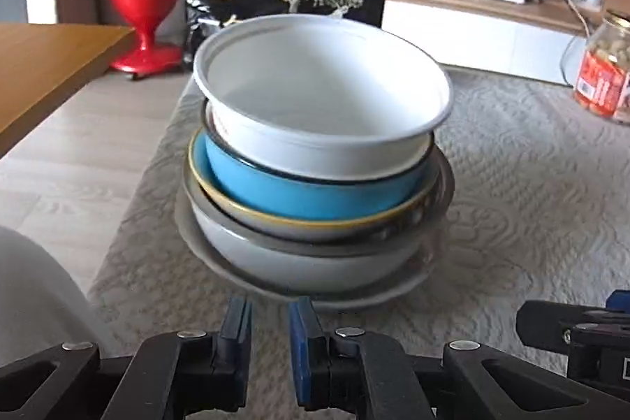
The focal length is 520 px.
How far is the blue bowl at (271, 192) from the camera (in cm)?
29.3
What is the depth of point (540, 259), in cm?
38.4
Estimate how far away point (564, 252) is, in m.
0.392
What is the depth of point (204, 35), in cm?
62.6
